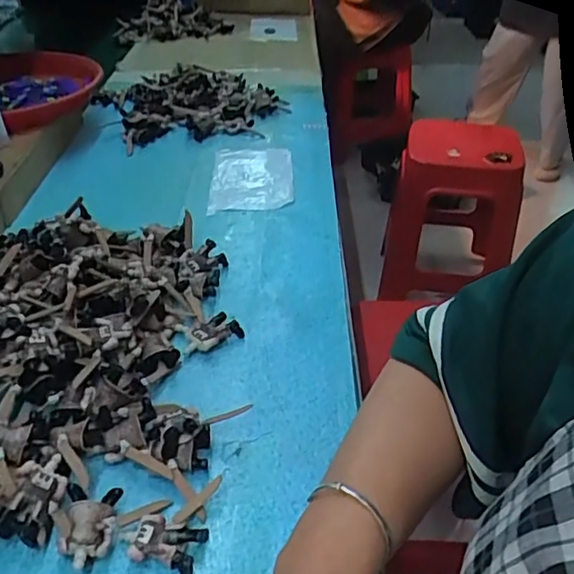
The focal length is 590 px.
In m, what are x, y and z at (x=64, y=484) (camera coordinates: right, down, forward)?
(-0.160, 0.141, 0.425)

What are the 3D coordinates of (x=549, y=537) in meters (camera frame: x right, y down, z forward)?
(0.115, 0.110, 0.261)

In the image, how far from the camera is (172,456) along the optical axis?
0.463 m

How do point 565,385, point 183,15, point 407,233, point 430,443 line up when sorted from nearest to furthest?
point 565,385, point 430,443, point 183,15, point 407,233

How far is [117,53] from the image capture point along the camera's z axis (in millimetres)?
1426

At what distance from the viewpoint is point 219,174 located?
896 mm

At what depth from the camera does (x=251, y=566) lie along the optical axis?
410 millimetres

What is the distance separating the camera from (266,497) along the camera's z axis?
1.487ft

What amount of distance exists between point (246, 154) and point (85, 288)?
464 millimetres

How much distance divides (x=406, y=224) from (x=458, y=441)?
134.9 centimetres

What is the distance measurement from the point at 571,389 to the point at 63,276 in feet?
1.519

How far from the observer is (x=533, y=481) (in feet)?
0.955

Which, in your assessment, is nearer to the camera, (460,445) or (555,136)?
(460,445)

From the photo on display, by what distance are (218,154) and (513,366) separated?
2.282 ft

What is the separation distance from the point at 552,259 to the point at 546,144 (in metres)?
2.527

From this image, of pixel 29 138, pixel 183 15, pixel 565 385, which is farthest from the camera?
pixel 183 15

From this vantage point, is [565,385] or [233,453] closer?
[565,385]

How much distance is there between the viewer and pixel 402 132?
263.4 centimetres

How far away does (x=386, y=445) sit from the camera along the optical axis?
16.32 inches

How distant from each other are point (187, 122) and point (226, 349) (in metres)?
0.568

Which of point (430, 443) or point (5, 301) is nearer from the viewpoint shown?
point (430, 443)

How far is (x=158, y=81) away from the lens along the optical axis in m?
1.148

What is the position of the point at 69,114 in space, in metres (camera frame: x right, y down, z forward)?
(-0.333, -0.264, 0.908)
